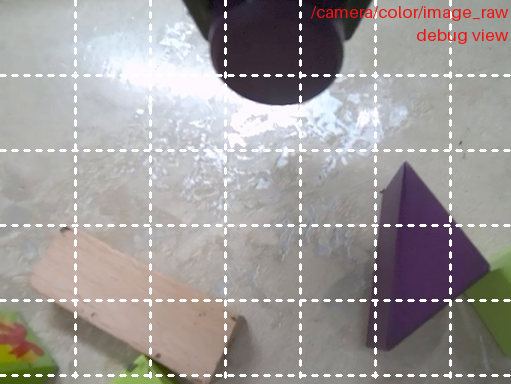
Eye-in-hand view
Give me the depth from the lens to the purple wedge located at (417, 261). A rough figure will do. 0.11 m
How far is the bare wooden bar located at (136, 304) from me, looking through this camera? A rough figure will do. 0.12 m
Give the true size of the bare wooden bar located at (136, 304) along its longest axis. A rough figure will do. 0.07 m
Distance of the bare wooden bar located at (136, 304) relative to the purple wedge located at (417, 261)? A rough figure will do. 0.09 m
